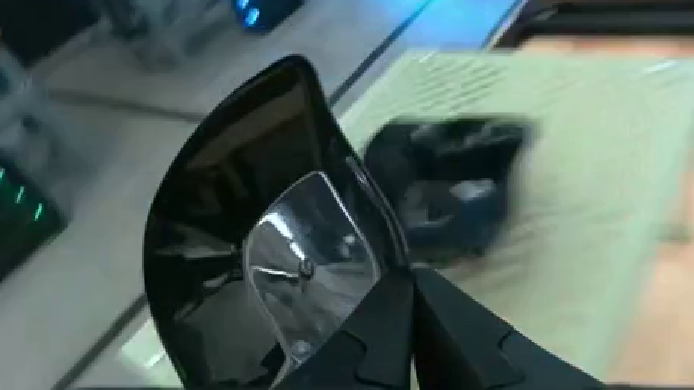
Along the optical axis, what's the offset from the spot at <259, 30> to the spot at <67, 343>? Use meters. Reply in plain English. Depth difference is -1.7 meters.
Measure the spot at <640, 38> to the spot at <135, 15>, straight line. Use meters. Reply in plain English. They're about 3.6 meters apart.
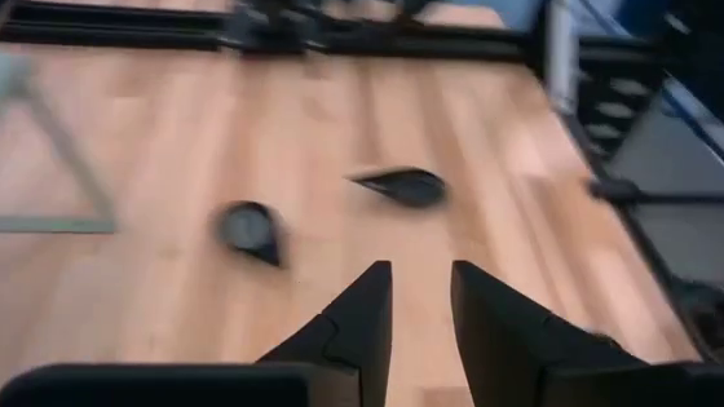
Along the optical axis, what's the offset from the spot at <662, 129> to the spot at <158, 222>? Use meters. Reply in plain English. Depth difference is -1.6 meters.
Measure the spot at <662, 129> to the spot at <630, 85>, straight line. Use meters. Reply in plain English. They're about 1.8 meters apart.
